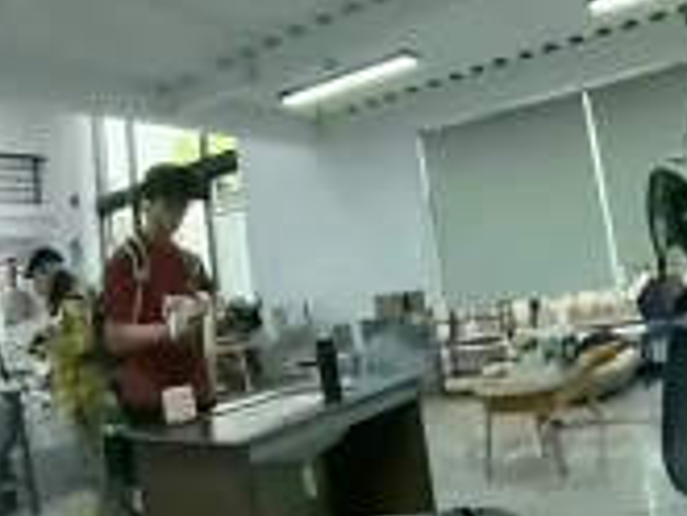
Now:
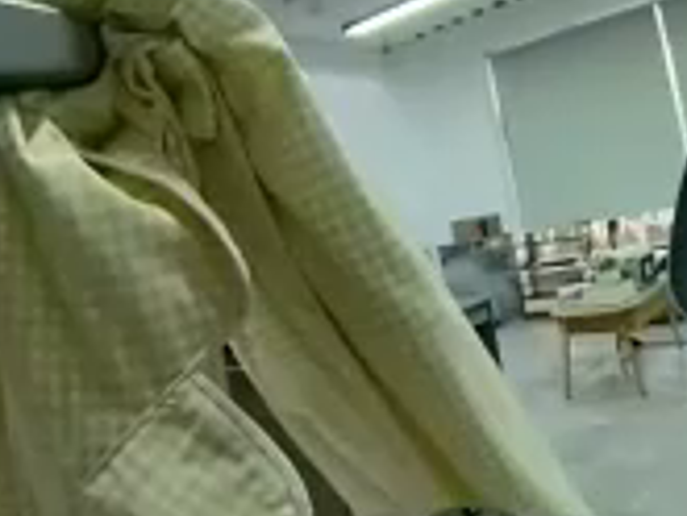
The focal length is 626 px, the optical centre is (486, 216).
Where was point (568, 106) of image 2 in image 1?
[494, 186]
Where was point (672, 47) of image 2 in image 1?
[598, 134]
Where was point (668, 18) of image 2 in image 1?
[595, 106]
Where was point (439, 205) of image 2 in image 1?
[363, 279]
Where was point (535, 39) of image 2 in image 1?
[466, 120]
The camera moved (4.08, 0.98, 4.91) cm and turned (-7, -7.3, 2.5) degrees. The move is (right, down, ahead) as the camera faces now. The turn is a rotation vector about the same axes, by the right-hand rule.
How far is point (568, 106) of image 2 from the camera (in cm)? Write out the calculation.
In image 1: (494, 186)
Lens distortion: small
Corrected for the turn = (494, 186) rotated by (7, 7.3, -2.5) degrees = (572, 106)
Disparity in x = 572 - 568 = 4 px, too small to triangulate
Depth ≈ 468.2 cm
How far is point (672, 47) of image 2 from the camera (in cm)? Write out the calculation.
In image 1: (598, 134)
Lens distortion: too large to triangulate
Depth ≈ 446.3 cm
